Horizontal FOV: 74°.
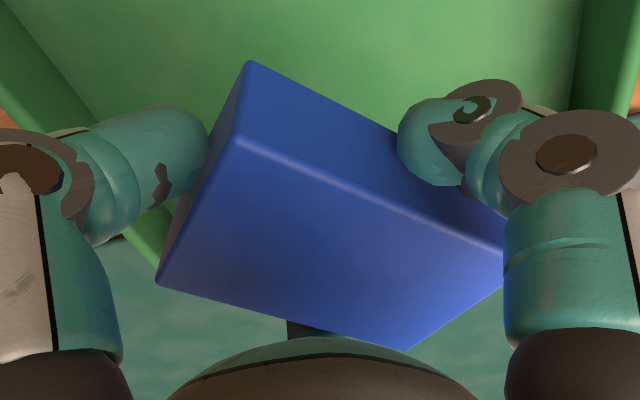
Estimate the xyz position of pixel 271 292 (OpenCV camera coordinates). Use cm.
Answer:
(-1.3, 2.5, 11.4)

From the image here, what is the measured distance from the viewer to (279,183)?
87 millimetres

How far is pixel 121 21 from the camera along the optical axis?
18.9cm

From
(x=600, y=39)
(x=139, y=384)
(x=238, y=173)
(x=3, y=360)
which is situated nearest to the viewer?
(x=3, y=360)

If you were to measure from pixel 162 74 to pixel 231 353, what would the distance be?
0.959 ft

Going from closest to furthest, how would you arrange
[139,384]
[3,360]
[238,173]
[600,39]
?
[3,360], [238,173], [600,39], [139,384]

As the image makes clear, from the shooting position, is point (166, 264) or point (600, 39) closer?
point (166, 264)

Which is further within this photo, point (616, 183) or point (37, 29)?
point (37, 29)

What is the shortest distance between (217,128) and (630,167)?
0.084 meters

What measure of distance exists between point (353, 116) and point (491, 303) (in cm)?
31.2

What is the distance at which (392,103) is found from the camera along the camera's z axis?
0.224 meters

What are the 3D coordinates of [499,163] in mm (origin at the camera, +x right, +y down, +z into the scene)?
(34, -7, 80)

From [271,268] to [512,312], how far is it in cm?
5.9

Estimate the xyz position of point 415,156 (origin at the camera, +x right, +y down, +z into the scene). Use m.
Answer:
(0.023, -0.011, 0.103)

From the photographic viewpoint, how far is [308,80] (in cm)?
21.3

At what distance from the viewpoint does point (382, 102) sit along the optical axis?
0.223 metres

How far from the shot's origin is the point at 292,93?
0.102 meters

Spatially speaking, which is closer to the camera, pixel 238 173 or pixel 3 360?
pixel 3 360

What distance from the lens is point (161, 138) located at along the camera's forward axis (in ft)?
0.305

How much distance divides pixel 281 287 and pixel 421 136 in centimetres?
5.3

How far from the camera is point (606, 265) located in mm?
59

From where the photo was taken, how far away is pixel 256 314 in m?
0.362

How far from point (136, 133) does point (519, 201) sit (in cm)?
7.7
